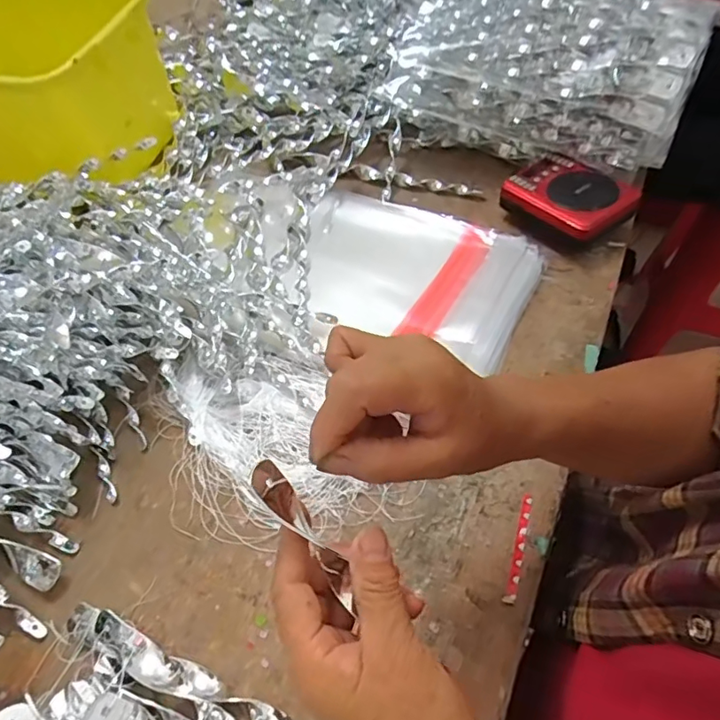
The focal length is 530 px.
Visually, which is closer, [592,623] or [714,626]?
[714,626]

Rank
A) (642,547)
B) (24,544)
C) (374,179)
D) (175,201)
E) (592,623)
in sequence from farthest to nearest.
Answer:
(374,179), (175,201), (24,544), (642,547), (592,623)

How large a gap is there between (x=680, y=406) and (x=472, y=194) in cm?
43.1

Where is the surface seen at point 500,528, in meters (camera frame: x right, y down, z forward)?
(0.108, 0.131, 0.408)

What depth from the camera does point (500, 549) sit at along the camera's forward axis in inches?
15.65

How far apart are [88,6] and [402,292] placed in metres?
0.598

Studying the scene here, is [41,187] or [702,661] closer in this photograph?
[702,661]

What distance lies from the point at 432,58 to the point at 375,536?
1.989ft

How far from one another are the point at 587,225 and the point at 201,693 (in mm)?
537

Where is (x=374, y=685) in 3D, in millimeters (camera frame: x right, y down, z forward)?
(6, 133, 208)

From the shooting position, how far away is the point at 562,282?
575 millimetres

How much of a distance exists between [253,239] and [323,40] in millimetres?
453

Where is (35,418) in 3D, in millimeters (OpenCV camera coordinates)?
(-289, 53, 457)

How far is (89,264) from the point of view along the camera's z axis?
21.55 inches

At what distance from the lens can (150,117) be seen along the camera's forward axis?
0.767 meters

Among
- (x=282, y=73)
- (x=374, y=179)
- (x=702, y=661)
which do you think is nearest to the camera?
(x=702, y=661)

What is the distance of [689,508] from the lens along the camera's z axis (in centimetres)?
31.7

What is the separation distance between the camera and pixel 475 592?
1.238 feet

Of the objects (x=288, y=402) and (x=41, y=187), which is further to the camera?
(x=41, y=187)

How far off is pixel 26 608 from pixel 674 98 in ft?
2.497

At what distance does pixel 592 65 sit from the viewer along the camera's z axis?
598 millimetres

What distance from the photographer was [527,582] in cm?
37.8

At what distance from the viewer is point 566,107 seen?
0.616 metres
